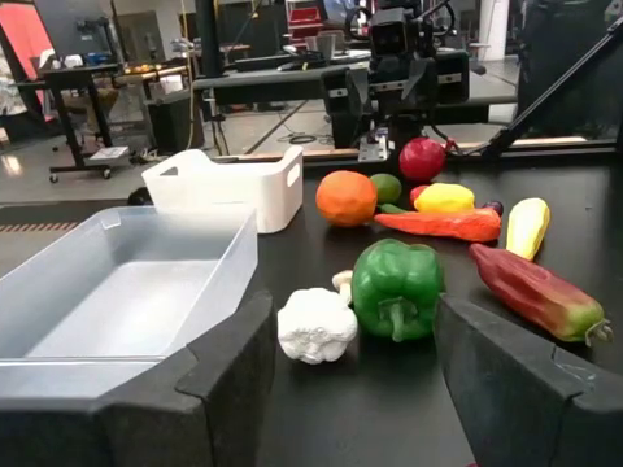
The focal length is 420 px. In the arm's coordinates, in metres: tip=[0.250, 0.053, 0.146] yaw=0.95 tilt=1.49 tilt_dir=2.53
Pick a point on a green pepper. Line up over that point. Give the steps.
Green pepper: pixel (397, 289)
Spot straight below the gripper: below the image
Error right in the image ≈ 0.036 m
Error up in the image ≈ 0.170 m
Image right, in the arm's axes = (cos(yaw), sin(yaw)) = (cos(0.95), sin(0.95)) = (0.582, 0.813)
Image up, in the arm's axes = (-sin(yaw), cos(yaw)) = (-0.813, 0.582)
Move = error right · image right + error up · image up = 0.036 · (0.582, 0.813) + 0.170 · (-0.813, 0.582) = (-0.117, 0.128) m
Goal = tip + move = (0.250, 0.053) + (-0.117, 0.128) = (0.133, 0.181) m
Length of the move = √((-0.117)² + 0.128²) = 0.173 m
Lined up already (within 0.02 m)? 0.173 ≥ 0.02, so no
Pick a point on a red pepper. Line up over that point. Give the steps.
Red pepper: pixel (547, 300)
Spot straight below the gripper: below the image
Error right in the image ≈ 0.153 m
Error up in the image ≈ 0.180 m
Image right, in the arm's axes = (cos(yaw), sin(yaw)) = (cos(0.95), sin(0.95)) = (0.582, 0.813)
Image up, in the arm's axes = (-sin(yaw), cos(yaw)) = (-0.813, 0.582)
Move = error right · image right + error up · image up = 0.153 · (0.582, 0.813) + 0.180 · (-0.813, 0.582) = (-0.057, 0.229) m
Goal = tip + move = (0.250, 0.053) + (-0.057, 0.229) = (0.193, 0.282) m
Length of the move = √((-0.057)² + 0.229²) = 0.236 m
Lined up already (within 0.02 m)? 0.236 ≥ 0.02, so no
